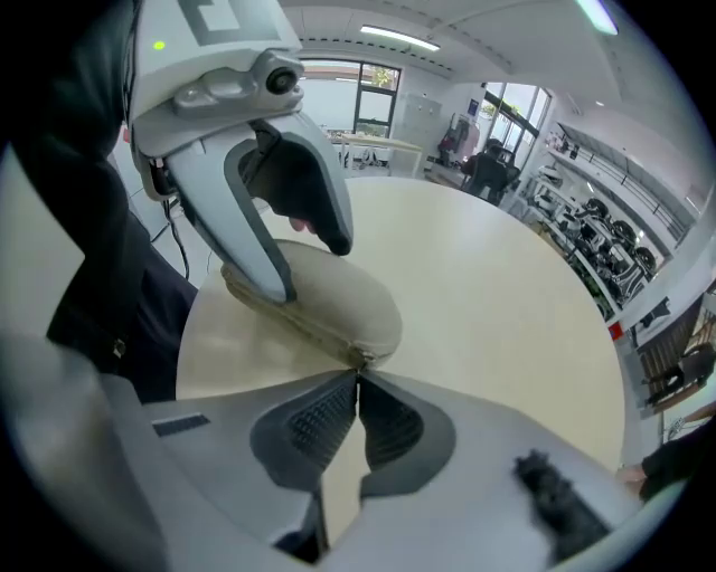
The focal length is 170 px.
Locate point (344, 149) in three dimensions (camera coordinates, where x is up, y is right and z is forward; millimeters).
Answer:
(3083, -384, 3148)

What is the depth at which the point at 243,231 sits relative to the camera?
0.08m

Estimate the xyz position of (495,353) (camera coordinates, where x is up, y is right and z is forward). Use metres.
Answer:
(-0.079, 0.158, 0.160)

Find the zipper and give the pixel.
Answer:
(299, 323)

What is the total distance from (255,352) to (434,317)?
0.633ft

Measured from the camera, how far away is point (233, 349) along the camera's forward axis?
5.38 inches

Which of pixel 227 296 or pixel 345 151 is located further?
pixel 345 151

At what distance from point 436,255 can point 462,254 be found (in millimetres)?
60

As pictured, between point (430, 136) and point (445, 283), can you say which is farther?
point (430, 136)

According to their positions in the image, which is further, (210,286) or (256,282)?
(210,286)

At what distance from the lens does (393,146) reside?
1760mm

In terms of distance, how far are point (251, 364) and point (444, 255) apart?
11.97 inches

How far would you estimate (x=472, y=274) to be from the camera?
0.24 meters

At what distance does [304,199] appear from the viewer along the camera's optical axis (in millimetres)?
126

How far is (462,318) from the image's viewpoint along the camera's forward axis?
0.19 m

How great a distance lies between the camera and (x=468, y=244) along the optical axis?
303 millimetres

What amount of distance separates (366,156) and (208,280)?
14.883 feet

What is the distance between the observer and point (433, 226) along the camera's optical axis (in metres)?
0.33
